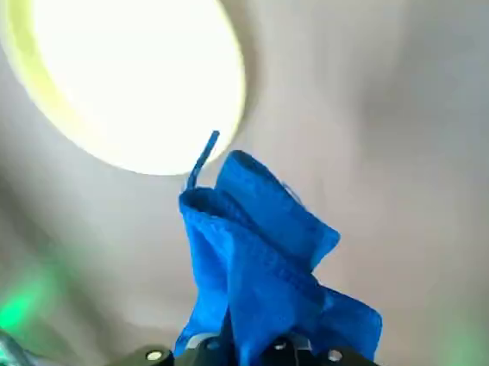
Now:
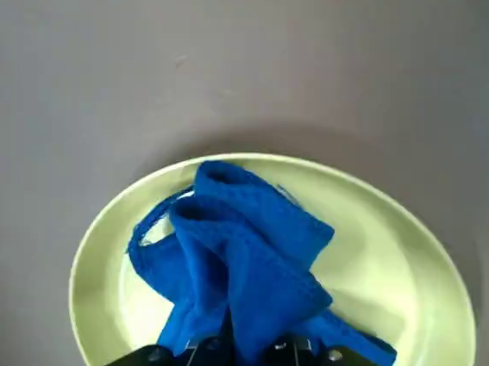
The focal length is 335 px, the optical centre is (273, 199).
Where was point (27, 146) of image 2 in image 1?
out of view
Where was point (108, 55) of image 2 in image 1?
out of view
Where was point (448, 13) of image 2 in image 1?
out of view
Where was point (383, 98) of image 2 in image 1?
out of view
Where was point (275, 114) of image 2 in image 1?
out of view
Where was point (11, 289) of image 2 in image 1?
out of view
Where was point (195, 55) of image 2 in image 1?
out of view
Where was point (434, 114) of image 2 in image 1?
out of view
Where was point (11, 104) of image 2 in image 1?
out of view
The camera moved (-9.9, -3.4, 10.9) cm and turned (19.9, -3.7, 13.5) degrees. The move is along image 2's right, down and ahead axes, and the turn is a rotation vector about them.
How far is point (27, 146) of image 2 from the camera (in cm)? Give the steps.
In image 1: out of view, so can't triangulate
Depth ~ 15.8 cm
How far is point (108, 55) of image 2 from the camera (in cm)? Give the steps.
In image 1: out of view, so can't triangulate
Depth ~ 13.6 cm
